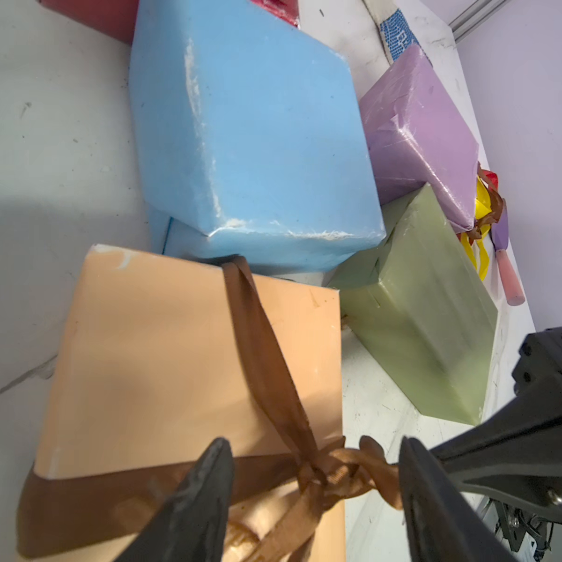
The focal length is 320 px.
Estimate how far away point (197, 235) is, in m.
0.14
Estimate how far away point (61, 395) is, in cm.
10.5
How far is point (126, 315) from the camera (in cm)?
12.0
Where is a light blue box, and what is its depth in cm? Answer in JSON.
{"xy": [258, 182], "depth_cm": 15.5}
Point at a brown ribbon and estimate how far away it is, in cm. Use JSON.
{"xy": [74, 513], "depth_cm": 10.0}
